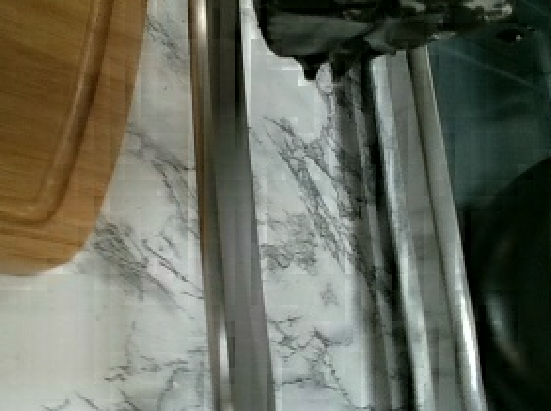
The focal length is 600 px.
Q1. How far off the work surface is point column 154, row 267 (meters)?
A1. 0.000 m.

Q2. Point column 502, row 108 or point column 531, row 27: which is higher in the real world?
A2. Point column 531, row 27.

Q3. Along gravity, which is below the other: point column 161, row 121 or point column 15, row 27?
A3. Point column 161, row 121.

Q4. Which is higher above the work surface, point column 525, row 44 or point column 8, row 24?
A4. Point column 525, row 44.

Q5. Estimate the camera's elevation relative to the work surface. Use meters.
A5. 0.227 m.

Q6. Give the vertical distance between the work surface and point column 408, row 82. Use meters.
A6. 0.032 m.

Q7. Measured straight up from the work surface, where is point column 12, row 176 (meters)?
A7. 0.020 m.

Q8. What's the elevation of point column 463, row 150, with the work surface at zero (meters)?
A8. 0.031 m.

